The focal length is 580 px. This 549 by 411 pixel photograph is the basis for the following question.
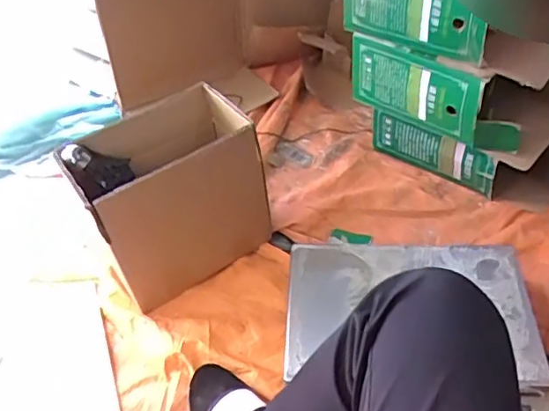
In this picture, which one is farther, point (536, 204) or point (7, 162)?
point (7, 162)

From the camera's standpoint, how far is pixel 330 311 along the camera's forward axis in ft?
2.668

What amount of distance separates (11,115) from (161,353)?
766 millimetres

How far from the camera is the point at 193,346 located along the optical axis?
87.1 centimetres

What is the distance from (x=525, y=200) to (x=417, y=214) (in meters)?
0.198

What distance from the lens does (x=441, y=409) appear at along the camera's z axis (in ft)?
1.196

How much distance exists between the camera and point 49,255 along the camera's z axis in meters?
1.062

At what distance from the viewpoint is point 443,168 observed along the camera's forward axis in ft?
3.707

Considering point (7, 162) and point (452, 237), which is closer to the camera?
point (452, 237)

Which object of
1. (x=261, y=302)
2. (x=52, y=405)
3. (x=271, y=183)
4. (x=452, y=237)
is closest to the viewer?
(x=52, y=405)

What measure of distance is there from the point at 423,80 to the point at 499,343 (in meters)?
0.649

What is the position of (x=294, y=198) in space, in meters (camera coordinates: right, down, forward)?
(0.038, -0.013, 1.083)

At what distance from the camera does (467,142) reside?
101.2cm

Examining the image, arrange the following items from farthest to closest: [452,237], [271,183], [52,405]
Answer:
[271,183] → [452,237] → [52,405]

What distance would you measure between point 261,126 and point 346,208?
296 mm

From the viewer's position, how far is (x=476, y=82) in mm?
908

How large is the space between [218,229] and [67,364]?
1.026 feet

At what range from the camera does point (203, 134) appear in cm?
97.2

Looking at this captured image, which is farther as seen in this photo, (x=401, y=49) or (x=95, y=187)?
(x=401, y=49)

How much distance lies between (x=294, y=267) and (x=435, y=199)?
364 mm

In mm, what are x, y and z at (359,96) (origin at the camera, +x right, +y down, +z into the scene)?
(167, -214, 1138)

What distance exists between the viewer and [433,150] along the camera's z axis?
110.2 cm

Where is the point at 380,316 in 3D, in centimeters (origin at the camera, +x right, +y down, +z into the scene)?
(8.1, 8.5, 44.4)
